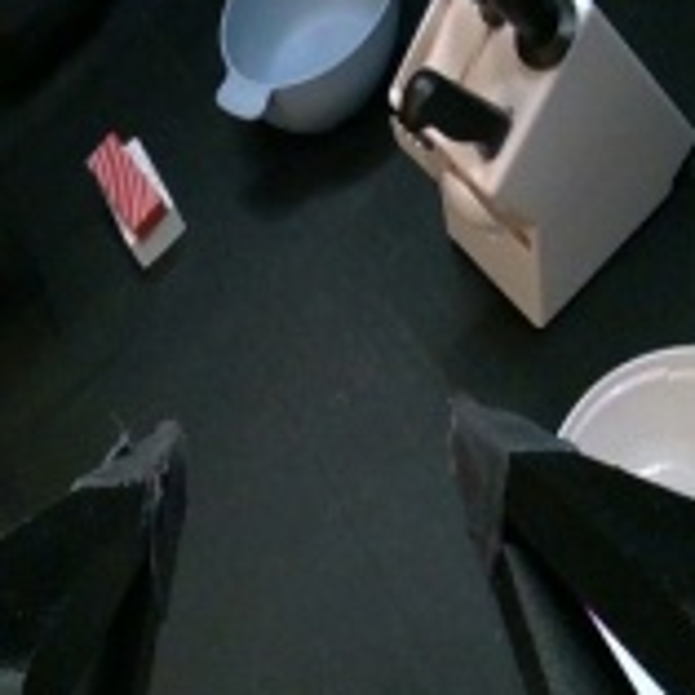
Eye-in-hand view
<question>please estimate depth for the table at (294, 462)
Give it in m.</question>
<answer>Around 0.377m.</answer>
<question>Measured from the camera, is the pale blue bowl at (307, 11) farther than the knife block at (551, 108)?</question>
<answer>Yes.</answer>
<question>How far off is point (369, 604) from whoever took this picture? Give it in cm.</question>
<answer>33.4cm or so.</answer>
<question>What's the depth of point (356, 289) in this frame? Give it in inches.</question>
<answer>16.4in, roughly.</answer>
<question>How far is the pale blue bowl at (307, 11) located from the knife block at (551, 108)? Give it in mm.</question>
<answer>~271mm</answer>
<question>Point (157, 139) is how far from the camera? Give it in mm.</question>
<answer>About 530mm.</answer>
